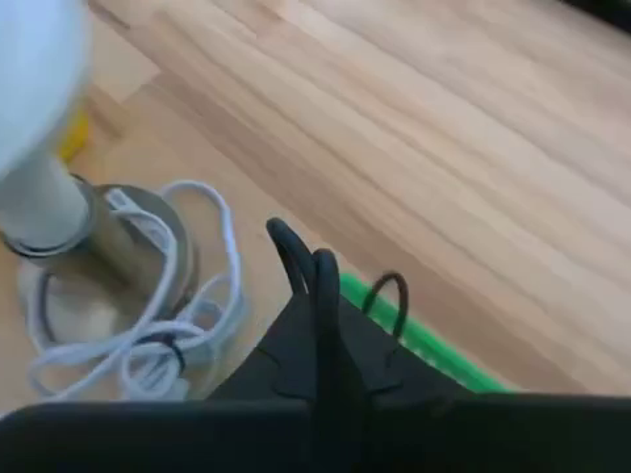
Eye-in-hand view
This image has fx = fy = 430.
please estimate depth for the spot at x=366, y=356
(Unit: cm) Looks like 7.2 centimetres.
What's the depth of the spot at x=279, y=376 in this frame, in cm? 6.4 centimetres.
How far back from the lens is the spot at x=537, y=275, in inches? Roughly 10.0 inches.
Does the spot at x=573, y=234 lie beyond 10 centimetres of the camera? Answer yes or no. Yes.
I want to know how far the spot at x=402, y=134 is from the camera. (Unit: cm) That's 28.8 centimetres.
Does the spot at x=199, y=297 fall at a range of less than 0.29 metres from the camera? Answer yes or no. Yes.
